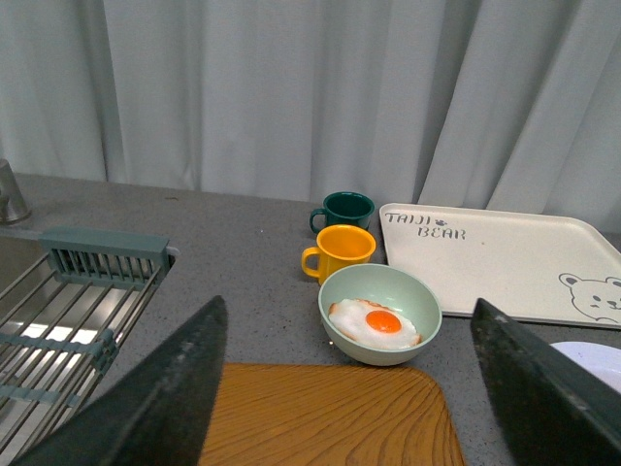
the plate seen at (x=600, y=359) along-axis offset from the fingertips	0.207 m
the plate seen at (x=600, y=359) lateral position vs fingertips	0.296 m to the right
Fingers up or down in cam image for the plate seen at (x=600, y=359)	Down
